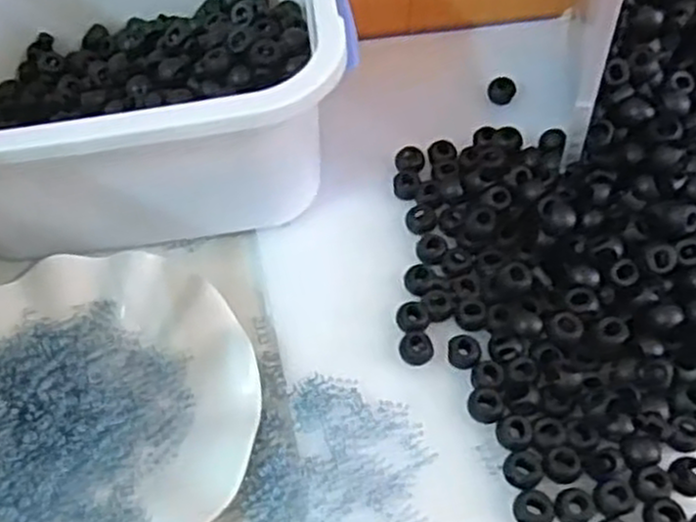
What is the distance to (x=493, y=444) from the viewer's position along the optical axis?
1.271ft

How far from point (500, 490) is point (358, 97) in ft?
0.890

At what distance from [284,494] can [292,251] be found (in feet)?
0.473

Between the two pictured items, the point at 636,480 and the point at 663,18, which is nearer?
the point at 636,480

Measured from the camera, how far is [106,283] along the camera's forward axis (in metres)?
0.440

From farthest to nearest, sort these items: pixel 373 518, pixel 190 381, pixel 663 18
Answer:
pixel 663 18, pixel 190 381, pixel 373 518

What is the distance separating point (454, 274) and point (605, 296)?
0.255 ft

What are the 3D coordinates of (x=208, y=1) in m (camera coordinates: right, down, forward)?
(-0.092, -0.168, 0.501)

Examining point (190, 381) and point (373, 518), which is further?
point (190, 381)

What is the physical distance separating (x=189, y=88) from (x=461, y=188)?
0.165 meters

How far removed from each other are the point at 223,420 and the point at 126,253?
118 millimetres

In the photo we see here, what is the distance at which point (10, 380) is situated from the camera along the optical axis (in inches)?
15.23

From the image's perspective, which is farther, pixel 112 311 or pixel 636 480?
pixel 112 311

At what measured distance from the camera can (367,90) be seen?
20.90 inches

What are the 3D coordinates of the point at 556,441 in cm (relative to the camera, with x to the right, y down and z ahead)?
(9.7, 8.6, 38.3)

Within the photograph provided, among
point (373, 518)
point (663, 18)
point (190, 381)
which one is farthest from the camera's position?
point (663, 18)

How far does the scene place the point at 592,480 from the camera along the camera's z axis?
1.236 ft

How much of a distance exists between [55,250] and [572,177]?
299 mm

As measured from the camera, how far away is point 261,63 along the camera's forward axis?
0.427 meters

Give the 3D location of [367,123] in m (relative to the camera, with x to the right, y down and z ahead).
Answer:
(0.010, -0.089, 0.508)

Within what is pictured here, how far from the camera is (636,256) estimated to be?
0.416 meters

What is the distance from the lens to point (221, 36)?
0.451 metres

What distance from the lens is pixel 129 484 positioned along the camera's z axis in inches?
14.98
